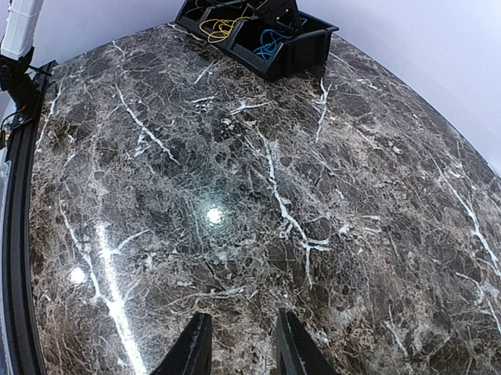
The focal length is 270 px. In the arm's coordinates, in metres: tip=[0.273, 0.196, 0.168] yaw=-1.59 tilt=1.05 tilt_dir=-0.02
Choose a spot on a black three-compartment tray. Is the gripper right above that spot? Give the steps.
Black three-compartment tray: pixel (300, 52)
Spot straight below the gripper: (244, 339)
Error right in the image: about 0.098 m
Error up in the image: about 0.416 m
Image right, in the arm's axes = (cos(yaw), sin(yaw)) = (cos(-1.59), sin(-1.59)) = (-0.019, -1.000)
Image up, in the arm's axes = (-sin(yaw), cos(yaw)) = (1.000, -0.019)
Move = error right * image right + error up * image up = 0.098 * (-0.019, -1.000) + 0.416 * (1.000, -0.019) = (0.414, -0.106) m
New position = tip + move = (0.273, 0.196) + (0.414, -0.106) = (0.687, 0.090) m
Length of the move = sqrt(0.414^2 + (-0.106)^2) = 0.427 m
Lined up (within 0.02 m)? 0.427 >= 0.02, so no
